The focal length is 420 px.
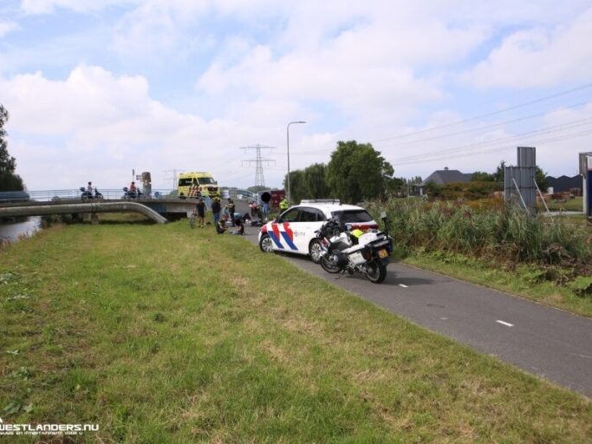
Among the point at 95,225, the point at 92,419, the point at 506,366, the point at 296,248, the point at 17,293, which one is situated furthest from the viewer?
the point at 95,225

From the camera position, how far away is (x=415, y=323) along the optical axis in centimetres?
615

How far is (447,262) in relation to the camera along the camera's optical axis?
10.8 meters

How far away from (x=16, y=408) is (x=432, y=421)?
337 cm

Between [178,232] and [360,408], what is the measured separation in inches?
715

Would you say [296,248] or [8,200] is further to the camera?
[8,200]

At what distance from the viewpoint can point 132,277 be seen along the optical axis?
28.7ft

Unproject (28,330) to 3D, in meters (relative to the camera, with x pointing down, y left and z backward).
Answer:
(1.36, 3.34, -5.12)

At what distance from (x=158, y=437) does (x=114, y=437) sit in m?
0.34

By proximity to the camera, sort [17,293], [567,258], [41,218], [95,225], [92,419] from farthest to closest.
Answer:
[41,218], [95,225], [567,258], [17,293], [92,419]

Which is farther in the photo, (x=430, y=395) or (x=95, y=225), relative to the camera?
(x=95, y=225)

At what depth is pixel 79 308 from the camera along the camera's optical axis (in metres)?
6.27

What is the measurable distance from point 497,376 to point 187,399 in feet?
9.93

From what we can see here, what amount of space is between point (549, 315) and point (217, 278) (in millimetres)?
5965

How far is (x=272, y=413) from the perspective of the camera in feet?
11.3

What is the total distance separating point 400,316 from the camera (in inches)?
257

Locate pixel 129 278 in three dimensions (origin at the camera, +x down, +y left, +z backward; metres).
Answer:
(1.17, 3.43, -8.51)

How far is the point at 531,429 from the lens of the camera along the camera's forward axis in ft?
11.0

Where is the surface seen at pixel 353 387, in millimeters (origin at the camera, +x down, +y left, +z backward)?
(1554, -536, -3958)

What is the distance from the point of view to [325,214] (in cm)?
1118

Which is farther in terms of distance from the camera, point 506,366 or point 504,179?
point 504,179

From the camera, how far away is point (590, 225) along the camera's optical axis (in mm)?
9261

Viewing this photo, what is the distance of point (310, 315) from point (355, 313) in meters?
0.69
